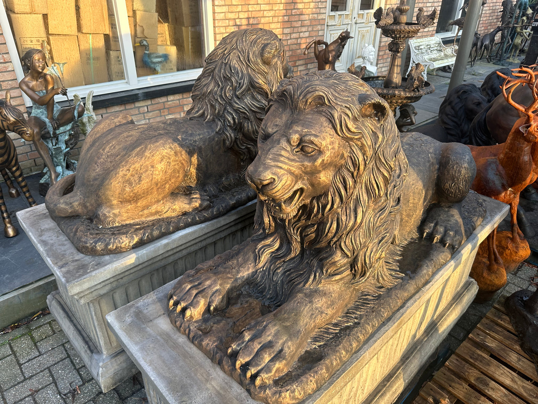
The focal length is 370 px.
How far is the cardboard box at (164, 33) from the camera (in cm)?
532.0
